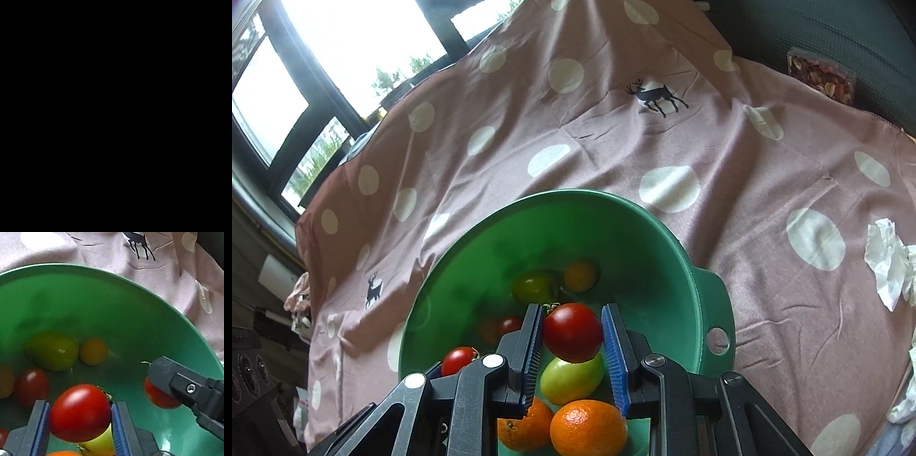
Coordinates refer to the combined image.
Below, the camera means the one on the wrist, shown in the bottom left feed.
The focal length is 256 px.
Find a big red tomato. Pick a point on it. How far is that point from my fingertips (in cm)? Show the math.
Where the fingertips would meet: pixel (83, 411), depth ≈ 13.1 cm
Big red tomato: pixel (80, 413), depth ≈ 10.9 cm
Ahead = object depth - fingertip depth = 10.9 - 13.1 = -2.2 cm
Right of the fingertips ≈ -0.1 cm
Down from the fingertips ≈ -0.5 cm
Straight-line distance = √(ahead² + right² + down²) = √((-2.2)² + (-0.1)² + (-0.5)²) = 2.3 cm
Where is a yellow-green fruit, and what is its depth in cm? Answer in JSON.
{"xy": [100, 444], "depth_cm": 16.3}
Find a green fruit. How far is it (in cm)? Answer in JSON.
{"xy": [50, 350], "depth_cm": 20.6}
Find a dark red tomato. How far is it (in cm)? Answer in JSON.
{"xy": [32, 386], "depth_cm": 18.1}
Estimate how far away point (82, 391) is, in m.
0.116
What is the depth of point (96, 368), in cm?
23.6
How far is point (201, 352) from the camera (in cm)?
19.6
